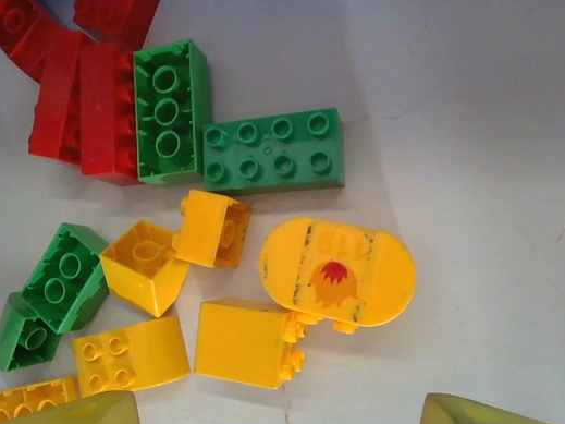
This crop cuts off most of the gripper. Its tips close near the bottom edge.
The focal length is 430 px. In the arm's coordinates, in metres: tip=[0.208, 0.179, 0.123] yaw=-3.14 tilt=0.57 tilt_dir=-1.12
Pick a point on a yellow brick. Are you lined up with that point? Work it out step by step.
Yellow brick: pixel (142, 355)
Going straight down, the gripper lands at: (342, 342)
Offset right in the picture ~ -0.095 m
Offset up in the picture ~ -0.009 m
Picture right, in the arm's axes = (cos(yaw), sin(yaw)) = (cos(-3.14), sin(-3.14)) = (-1.000, -0.002)
Picture up, in the arm's axes = (-sin(yaw), cos(yaw)) = (0.002, -1.000)
Move = offset right * picture right + offset up * picture up = -0.095 * (-1.000, -0.002) + (-0.009) * (0.002, -1.000) = (0.095, 0.009) m
Target = tip + move = (0.208, 0.179) + (0.095, 0.009) = (0.303, 0.188) m
Length of the move = sqrt(0.095**2 + 0.009**2) = 0.095 m
Lined up (within 0.02 m)? 0.095 >= 0.02, so no
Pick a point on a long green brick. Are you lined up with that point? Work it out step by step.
Long green brick: pixel (64, 290)
Going straight down, the gripper lands at: (342, 342)
Offset right in the picture ~ -0.138 m
Offset up in the picture ~ 0.023 m
Picture right, in the arm's axes = (cos(yaw), sin(yaw)) = (cos(-3.14), sin(-3.14)) = (-1.000, -0.002)
Picture up, in the arm's axes = (-sin(yaw), cos(yaw)) = (0.002, -1.000)
Move = offset right * picture right + offset up * picture up = -0.138 * (-1.000, -0.002) + 0.023 * (0.002, -1.000) = (0.138, -0.023) m
Target = tip + move = (0.208, 0.179) + (0.138, -0.023) = (0.346, 0.156) m
Length of the move = sqrt(0.138**2 + (-0.023)**2) = 0.140 m
Lined up (within 0.02 m)? 0.140 >= 0.02, so no
